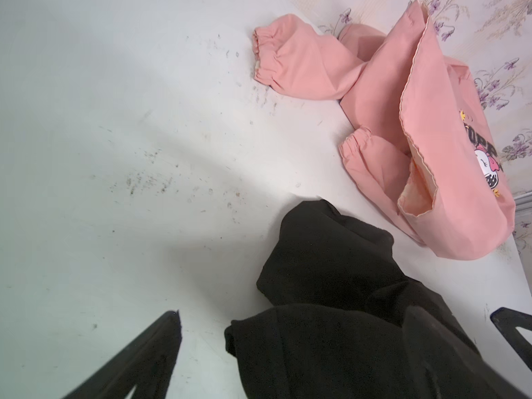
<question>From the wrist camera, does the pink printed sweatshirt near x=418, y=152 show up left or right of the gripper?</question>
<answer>Right</answer>
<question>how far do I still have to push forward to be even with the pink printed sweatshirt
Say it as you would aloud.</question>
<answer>Twenty-two centimetres</answer>
